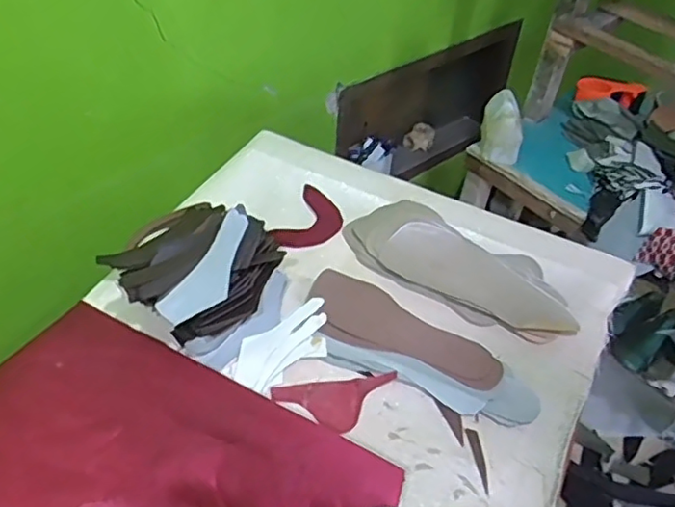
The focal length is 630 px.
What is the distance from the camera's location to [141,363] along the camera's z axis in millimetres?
705

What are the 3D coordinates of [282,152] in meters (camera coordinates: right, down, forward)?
(-0.087, -0.160, 1.001)

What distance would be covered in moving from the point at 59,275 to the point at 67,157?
0.202 m

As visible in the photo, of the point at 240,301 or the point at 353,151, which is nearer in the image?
the point at 240,301

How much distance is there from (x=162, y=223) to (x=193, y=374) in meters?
0.301

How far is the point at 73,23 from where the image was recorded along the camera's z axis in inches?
36.23

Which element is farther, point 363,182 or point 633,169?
point 633,169

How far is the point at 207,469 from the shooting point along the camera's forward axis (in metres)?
0.626

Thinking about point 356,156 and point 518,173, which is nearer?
point 518,173

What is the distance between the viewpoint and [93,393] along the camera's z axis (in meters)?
0.685

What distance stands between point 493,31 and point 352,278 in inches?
37.19

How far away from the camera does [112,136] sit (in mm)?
1040

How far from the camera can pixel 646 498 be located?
1373mm

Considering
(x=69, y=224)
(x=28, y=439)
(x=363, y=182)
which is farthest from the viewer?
(x=69, y=224)

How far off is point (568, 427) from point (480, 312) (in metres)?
0.170

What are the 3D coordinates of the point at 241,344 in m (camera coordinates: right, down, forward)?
(-0.114, 0.108, 0.747)

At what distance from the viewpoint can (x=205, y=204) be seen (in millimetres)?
913

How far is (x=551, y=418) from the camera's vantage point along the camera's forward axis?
709mm

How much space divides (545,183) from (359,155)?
1.851 ft

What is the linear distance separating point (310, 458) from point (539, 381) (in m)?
0.300

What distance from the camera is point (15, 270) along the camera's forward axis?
3.422 ft

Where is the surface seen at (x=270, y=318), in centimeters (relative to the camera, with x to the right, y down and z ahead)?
(-8.2, 8.0, 77.1)

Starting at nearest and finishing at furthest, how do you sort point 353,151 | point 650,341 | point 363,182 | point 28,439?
point 28,439
point 363,182
point 650,341
point 353,151
